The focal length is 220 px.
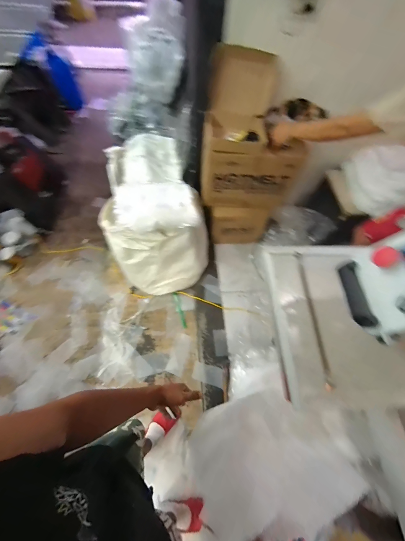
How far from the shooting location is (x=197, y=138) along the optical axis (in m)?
1.357

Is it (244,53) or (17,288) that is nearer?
(244,53)

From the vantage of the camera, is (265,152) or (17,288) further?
(17,288)

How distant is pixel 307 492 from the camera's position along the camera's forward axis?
0.546 m

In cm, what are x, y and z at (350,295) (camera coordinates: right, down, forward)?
(29.8, 5.0, 44.6)

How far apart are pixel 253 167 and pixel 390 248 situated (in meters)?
0.987

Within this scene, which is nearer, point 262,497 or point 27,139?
point 262,497

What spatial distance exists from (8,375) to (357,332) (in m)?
1.765

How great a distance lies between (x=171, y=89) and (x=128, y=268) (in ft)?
5.592

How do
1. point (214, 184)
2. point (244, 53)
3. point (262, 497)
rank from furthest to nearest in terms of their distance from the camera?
point (214, 184), point (244, 53), point (262, 497)

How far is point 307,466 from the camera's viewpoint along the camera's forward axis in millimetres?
577

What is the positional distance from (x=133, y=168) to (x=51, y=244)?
845 millimetres

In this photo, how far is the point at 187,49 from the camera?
1.890 metres

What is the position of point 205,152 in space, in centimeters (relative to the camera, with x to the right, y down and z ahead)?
(1.8, -67.6, 126.8)

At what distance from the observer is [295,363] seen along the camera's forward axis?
52.1cm

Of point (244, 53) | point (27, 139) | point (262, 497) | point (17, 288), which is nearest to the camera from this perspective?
point (262, 497)

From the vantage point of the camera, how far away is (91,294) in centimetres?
159.8

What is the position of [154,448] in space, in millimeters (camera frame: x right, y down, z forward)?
(-258, 964, 1199)

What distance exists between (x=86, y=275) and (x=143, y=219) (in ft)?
2.461

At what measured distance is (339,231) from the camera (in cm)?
146.5

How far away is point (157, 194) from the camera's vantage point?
147.4cm

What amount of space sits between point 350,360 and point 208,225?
4.153 feet

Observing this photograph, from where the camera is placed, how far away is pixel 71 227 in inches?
69.97
